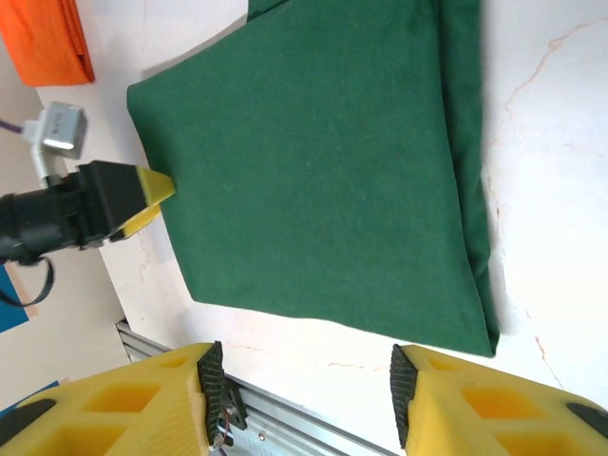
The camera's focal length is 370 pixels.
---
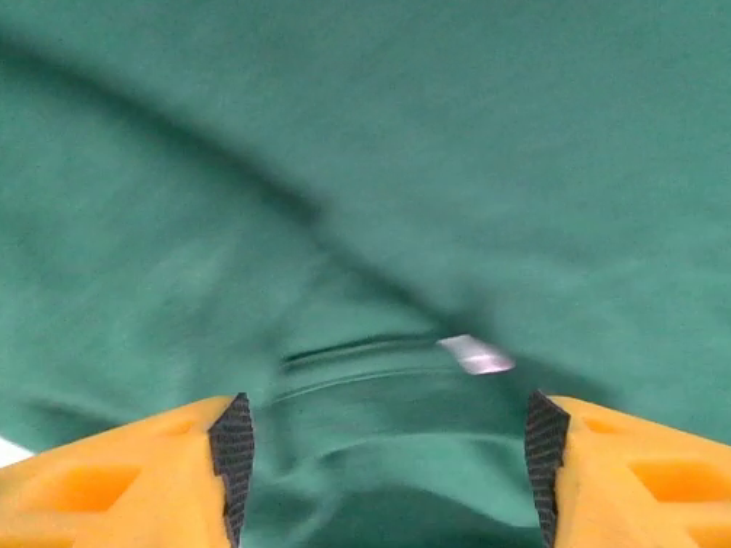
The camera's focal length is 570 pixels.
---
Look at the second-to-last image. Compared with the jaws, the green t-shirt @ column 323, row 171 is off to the right.
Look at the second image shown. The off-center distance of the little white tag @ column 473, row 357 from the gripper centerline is 3.0cm right.
